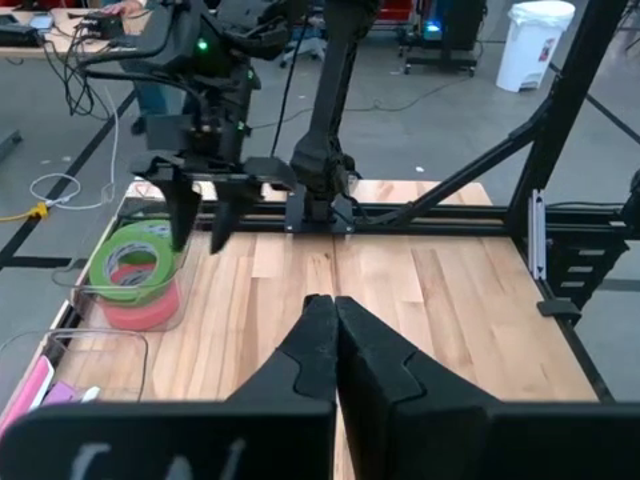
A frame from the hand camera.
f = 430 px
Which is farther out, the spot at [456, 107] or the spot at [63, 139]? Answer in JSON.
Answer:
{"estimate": "spot at [456, 107]"}
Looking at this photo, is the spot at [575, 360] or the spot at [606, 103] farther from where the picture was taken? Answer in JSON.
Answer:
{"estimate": "spot at [606, 103]"}
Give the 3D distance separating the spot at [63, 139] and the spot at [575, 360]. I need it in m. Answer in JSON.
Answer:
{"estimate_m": 3.12}
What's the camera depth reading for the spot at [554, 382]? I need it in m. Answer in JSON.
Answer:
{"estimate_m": 0.59}
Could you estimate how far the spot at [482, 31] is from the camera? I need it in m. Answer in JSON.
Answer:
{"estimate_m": 4.40}
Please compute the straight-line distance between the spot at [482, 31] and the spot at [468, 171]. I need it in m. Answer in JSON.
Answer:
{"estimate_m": 4.37}
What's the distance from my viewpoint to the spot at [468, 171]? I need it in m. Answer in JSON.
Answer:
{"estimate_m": 0.74}
